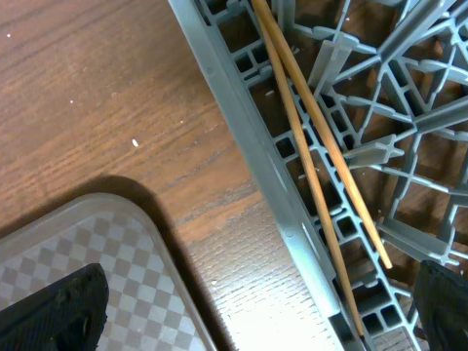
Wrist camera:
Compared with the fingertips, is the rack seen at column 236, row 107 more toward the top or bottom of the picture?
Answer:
Top
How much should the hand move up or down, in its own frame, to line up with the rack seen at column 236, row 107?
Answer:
Up: 4.0 centimeters
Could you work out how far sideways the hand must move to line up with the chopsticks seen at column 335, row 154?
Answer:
Right: 5.2 centimeters
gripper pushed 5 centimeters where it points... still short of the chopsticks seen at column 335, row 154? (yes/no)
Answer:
Yes
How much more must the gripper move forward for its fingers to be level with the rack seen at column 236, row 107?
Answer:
Approximately 6.8 centimeters
